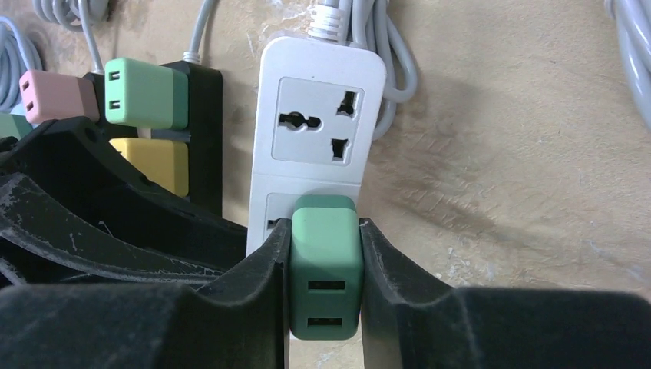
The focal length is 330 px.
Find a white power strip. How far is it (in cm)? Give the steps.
Pixel: (322, 76)
Endpoints: (255, 144), (367, 154)
Apparent size = √((367 - 255)² + (154 - 144)²) = 112 px
Actual size ≈ 4.7 cm
Depth = focal length × actual size / apparent size = 330 × 4.7 / 112 = 13.8 cm
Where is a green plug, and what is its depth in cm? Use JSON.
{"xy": [326, 260], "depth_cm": 10.9}
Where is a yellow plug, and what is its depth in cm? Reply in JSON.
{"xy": [156, 157], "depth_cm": 22.2}
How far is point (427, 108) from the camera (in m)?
0.19
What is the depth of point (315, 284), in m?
0.11
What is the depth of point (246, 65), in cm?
25.3
